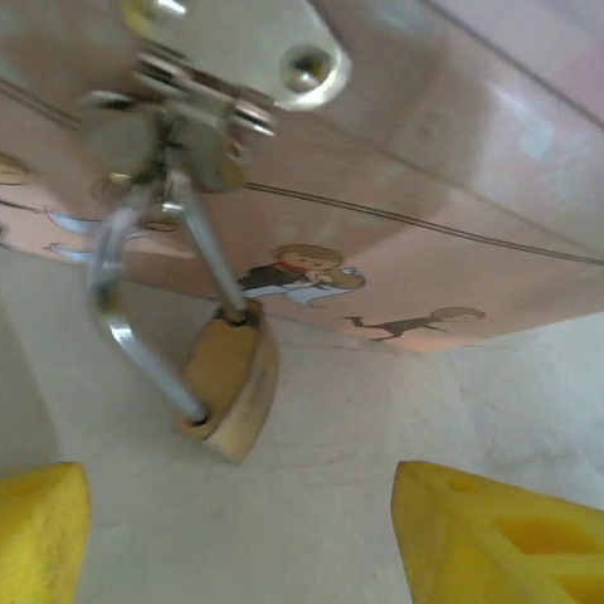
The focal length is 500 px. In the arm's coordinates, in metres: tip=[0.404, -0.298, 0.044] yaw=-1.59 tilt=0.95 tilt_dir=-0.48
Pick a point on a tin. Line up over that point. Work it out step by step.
Tin: at (444, 176)
Spot straight below the gripper: (190, 490)
Gap right in the picture ~ 0.000 m
Gap up in the picture ~ 0.039 m
Picture right, in the arm's axes = (cos(yaw), sin(yaw)) = (cos(-1.59), sin(-1.59)) = (-0.019, -1.000)
Picture up, in the arm's axes = (-sin(yaw), cos(yaw)) = (1.000, -0.019)
Move = gap right * picture right + gap up * picture up = 0.000 * (-0.019, -1.000) + 0.039 * (1.000, -0.019) = (0.039, -0.001) m
Target = tip + move = (0.404, -0.298) + (0.039, -0.001) = (0.443, -0.299) m
Length of the move = sqrt(0.039**2 + (-0.001)**2) = 0.039 m
Lined up to begin with (within 0.02 m)? 0.039 >= 0.02, so no
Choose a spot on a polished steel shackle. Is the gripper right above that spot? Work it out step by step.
Polished steel shackle: at (111, 315)
Spot straight below the gripper: (190, 490)
Gap right in the picture ~ -0.036 m
Gap up in the picture ~ 0.019 m
Picture right, in the arm's axes = (cos(yaw), sin(yaw)) = (cos(-1.59), sin(-1.59)) = (-0.019, -1.000)
Picture up, in the arm's axes = (-sin(yaw), cos(yaw)) = (1.000, -0.019)
Move = gap right * picture right + gap up * picture up = -0.036 * (-0.019, -1.000) + 0.019 * (1.000, -0.019) = (0.020, 0.036) m
Target = tip + move = (0.404, -0.298) + (0.020, 0.036) = (0.424, -0.262) m
Length of the move = sqrt(0.020**2 + 0.036**2) = 0.041 m
Lined up (within 0.02 m)? 0.041 >= 0.02, so no
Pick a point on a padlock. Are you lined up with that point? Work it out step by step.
Padlock: at (233, 384)
Spot straight below the gripper: (190, 490)
Gap right in the picture ~ -0.005 m (measured in the arm's xy plane; from this camera angle, the point appears right of the landing spot)
Gap up in the picture ~ 0.018 m
Picture right, in the arm's axes = (cos(yaw), sin(yaw)) = (cos(-1.59), sin(-1.59)) = (-0.019, -1.000)
Picture up, in the arm's axes = (-sin(yaw), cos(yaw)) = (1.000, -0.019)
Move = gap right * picture right + gap up * picture up = -0.005 * (-0.019, -1.000) + 0.018 * (1.000, -0.019) = (0.018, 0.005) m
Target = tip + move = (0.404, -0.298) + (0.018, 0.005) = (0.422, -0.293) m
Length of the move = sqrt(0.018**2 + 0.005**2) = 0.019 m
Lined up (within 0.02 m)? 0.019 < 0.02, so yes
